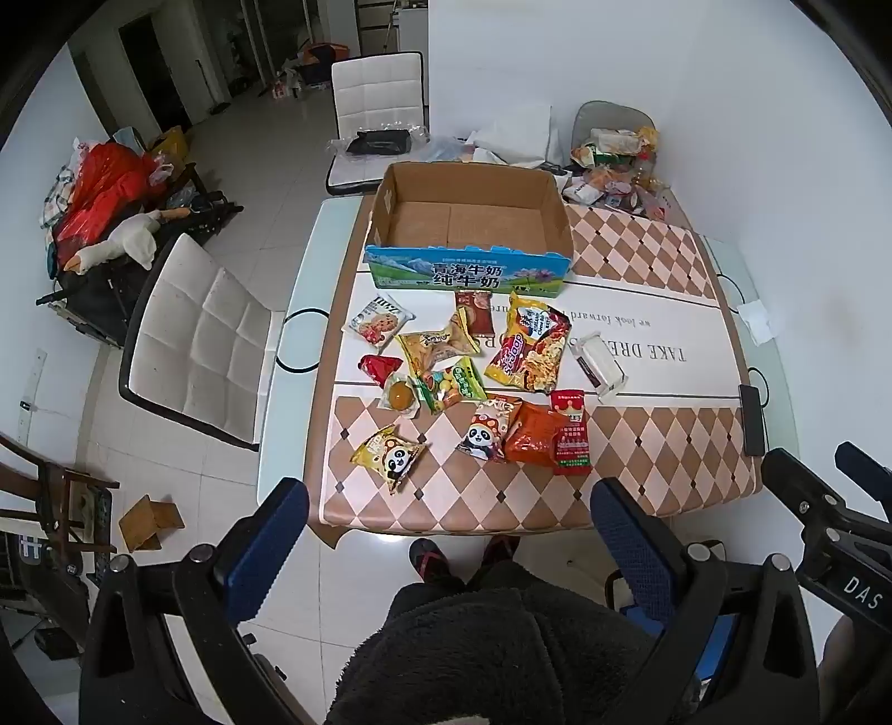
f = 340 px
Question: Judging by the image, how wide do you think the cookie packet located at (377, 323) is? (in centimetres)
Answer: 8.7 centimetres

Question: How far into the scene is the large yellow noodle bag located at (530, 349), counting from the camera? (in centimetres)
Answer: 54.8 centimetres

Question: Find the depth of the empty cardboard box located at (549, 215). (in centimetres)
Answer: 62.3 centimetres

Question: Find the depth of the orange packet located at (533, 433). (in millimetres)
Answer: 489 millimetres

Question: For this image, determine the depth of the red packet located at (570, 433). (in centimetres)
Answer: 49.6 centimetres

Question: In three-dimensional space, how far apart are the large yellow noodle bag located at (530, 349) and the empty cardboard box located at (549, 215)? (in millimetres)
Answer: 305 millimetres

